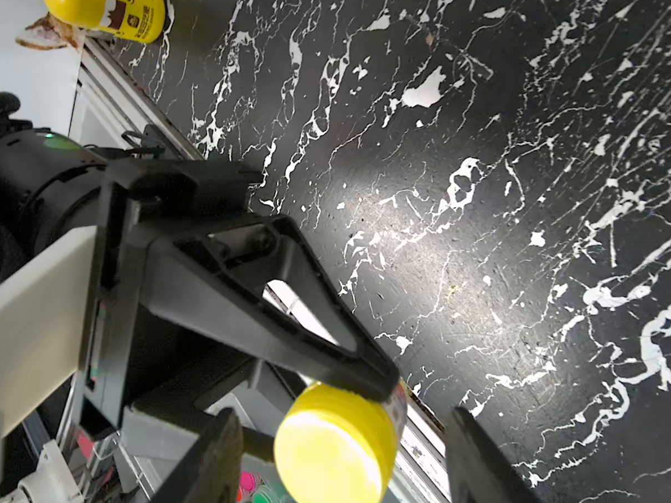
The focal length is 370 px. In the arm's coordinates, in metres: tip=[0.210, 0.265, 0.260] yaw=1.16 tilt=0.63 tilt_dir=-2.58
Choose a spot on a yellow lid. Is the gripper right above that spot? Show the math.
Yellow lid: pixel (335, 441)
Spot straight below the gripper: (356, 416)
Offset right in the image ≈ -0.004 m
Offset up in the image ≈ -0.005 m
Image right, in the arm's axes = (cos(yaw), sin(yaw)) = (cos(1.16), sin(1.16)) = (0.399, 0.917)
Image up, in the arm's axes = (-sin(yaw), cos(yaw)) = (-0.917, 0.399)
Move = offset right * image right + offset up * image up = -0.004 * (0.399, 0.917) + (-0.005) * (-0.917, 0.399) = (0.003, -0.006) m
Goal = tip + move = (0.210, 0.265) + (0.003, -0.006) = (0.213, 0.259) m
Distance to move = sqrt(0.003^2 + (-0.006)^2) = 0.007 m
Lined up (within 0.02 m)? 0.007 < 0.02, so yes
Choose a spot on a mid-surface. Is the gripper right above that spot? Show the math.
Mid-surface: pixel (549, 91)
Spot straight below the gripper: (356, 416)
Offset right in the image ≈ 0.025 m
Offset up in the image ≈ 0.115 m
Image right, in the arm's axes = (cos(yaw), sin(yaw)) = (cos(1.16), sin(1.16)) = (0.399, 0.917)
Image up, in the arm's axes = (-sin(yaw), cos(yaw)) = (-0.917, 0.399)
Move = offset right * image right + offset up * image up = 0.025 * (0.399, 0.917) + 0.115 * (-0.917, 0.399) = (-0.095, 0.069) m
Goal = tip + move = (0.210, 0.265) + (-0.095, 0.069) = (0.115, 0.334) m
Distance to move = sqrt((-0.095)^2 + 0.069^2) = 0.117 m
Lined up (within 0.02 m)? 0.117 >= 0.02, so no
